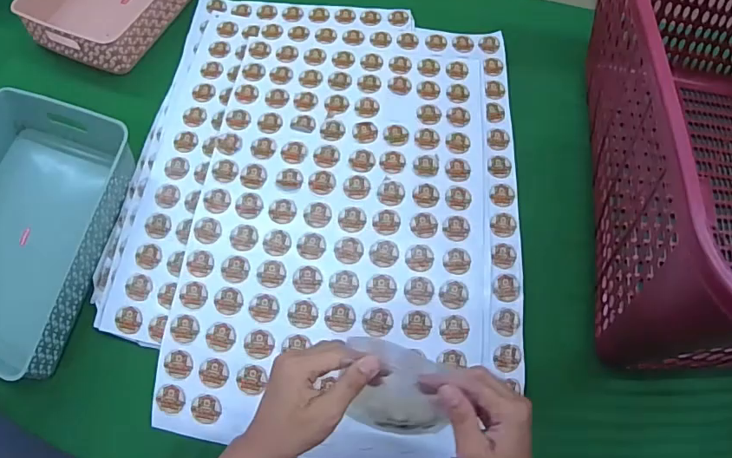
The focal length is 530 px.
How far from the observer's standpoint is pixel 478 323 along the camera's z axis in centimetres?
55.2

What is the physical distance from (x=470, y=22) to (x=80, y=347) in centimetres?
67.0

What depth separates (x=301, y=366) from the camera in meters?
0.351

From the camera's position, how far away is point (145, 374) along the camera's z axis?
0.514m

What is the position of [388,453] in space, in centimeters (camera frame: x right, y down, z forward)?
(2.3, 22.5, 49.3)

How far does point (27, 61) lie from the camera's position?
68.8 cm

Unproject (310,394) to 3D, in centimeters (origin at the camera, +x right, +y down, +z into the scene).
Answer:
(-3.6, 11.5, 35.2)

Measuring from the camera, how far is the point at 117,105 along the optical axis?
63.2 cm

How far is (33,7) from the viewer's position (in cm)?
63.2

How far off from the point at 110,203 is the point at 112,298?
107 mm

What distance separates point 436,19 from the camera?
0.725 m

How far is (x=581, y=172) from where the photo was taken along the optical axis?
0.616m

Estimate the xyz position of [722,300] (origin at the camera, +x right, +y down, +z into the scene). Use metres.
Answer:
(0.197, 0.053, 0.250)

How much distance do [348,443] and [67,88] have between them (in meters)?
0.588

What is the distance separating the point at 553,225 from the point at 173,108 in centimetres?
48.9

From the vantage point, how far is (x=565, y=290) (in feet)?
1.835
